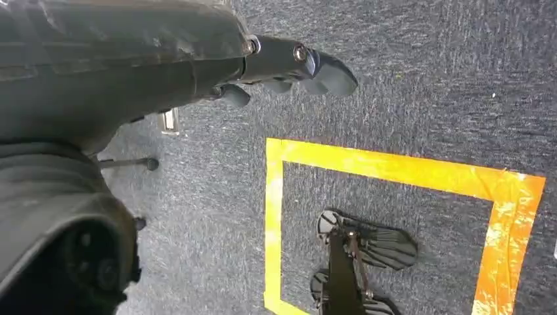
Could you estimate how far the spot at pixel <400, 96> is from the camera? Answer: Roughly 21.6 in
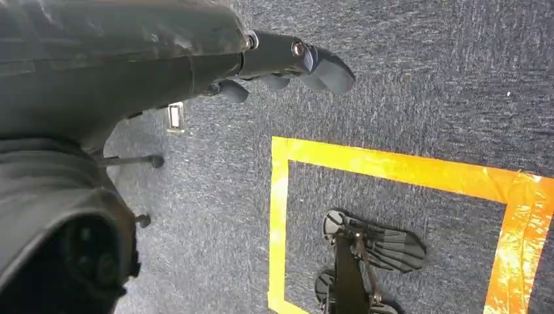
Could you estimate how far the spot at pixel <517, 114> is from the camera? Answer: Roughly 17.5 in
